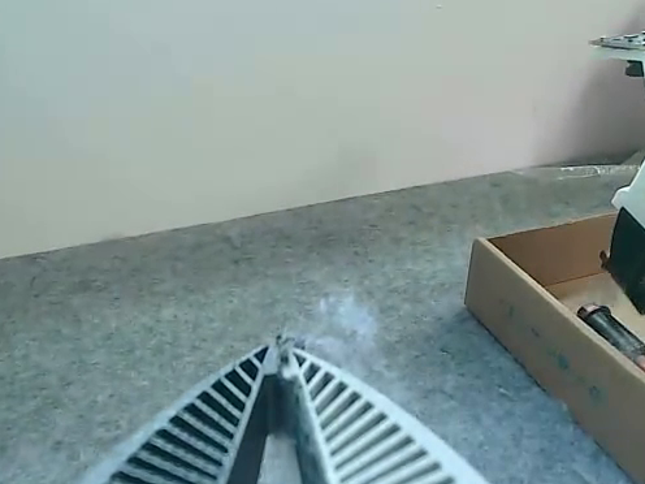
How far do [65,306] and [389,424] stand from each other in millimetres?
341

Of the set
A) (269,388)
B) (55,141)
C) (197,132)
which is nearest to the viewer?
(269,388)

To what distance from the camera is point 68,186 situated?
438mm

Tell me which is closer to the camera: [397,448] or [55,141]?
[397,448]

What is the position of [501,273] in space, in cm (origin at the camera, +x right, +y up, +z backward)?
(10.2, -1.8, -33.6)

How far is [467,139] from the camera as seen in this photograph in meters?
0.549

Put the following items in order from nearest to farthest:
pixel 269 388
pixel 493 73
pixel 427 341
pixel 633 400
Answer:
1. pixel 269 388
2. pixel 633 400
3. pixel 427 341
4. pixel 493 73

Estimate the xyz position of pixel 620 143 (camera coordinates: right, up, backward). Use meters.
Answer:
(0.312, 0.102, -0.622)

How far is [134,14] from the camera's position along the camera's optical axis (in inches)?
15.83

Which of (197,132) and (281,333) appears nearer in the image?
(281,333)

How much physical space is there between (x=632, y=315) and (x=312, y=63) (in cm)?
29.0

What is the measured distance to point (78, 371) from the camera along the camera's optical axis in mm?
332

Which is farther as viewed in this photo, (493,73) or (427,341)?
(493,73)

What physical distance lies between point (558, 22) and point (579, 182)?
0.145 m

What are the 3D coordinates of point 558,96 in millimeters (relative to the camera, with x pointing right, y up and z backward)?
(223, 137, -563)

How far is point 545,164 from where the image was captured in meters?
0.598

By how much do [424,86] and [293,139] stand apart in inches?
4.85

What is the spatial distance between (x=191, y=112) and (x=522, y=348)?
288 millimetres

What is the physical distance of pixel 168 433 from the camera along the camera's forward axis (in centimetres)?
9.7

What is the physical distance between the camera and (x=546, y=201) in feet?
1.723

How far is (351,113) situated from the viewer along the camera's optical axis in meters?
0.494

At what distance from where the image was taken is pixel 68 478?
0.268 m

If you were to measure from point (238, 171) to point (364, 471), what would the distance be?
1.340 feet
